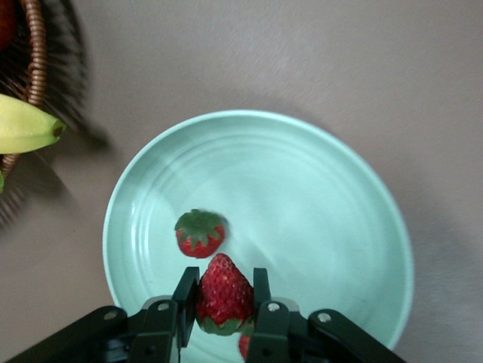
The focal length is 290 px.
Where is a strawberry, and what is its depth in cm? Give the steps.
Location: (225, 291)
Endpoints: (224, 254), (224, 335)
Size in the image = 335 − 254 = 81 px
Actual size ≈ 3.9 cm
Depth = focal length × actual size / size in the image = 290 × 3.9 / 81 = 14.0 cm
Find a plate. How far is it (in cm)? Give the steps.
Location: (312, 217)
Endpoints: (109, 201), (409, 240)
Size in the image = √((409 − 109)² + (240 − 201)²) = 303 px
Actual size ≈ 18.5 cm
Depth = focal length × actual size / size in the image = 290 × 18.5 / 303 = 17.7 cm
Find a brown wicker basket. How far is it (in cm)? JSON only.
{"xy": [16, 64], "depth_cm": 21.5}
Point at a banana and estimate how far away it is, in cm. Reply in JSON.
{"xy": [29, 128], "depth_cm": 16.5}
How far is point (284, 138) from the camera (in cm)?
17.8
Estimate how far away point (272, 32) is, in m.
0.18
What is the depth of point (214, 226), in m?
0.19
